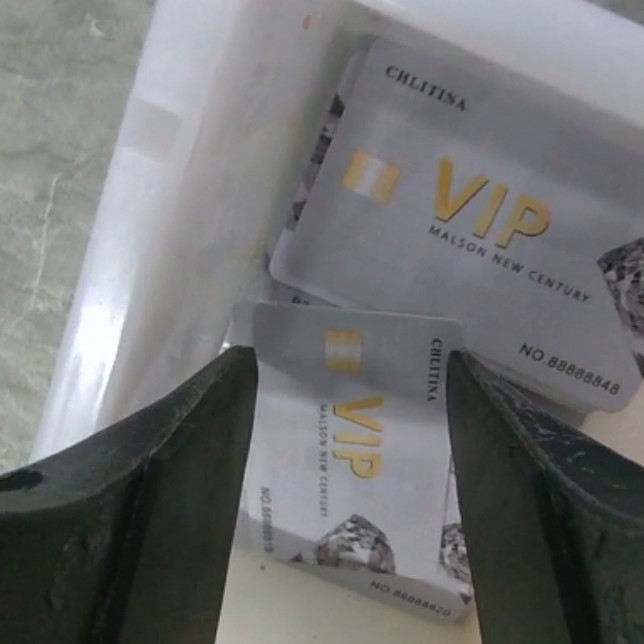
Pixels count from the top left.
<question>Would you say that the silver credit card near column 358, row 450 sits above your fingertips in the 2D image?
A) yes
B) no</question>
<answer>B)</answer>
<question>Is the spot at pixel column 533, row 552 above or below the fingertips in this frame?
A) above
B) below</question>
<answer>B)</answer>
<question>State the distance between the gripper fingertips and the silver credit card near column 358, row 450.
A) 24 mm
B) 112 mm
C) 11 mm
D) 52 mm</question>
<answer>A)</answer>
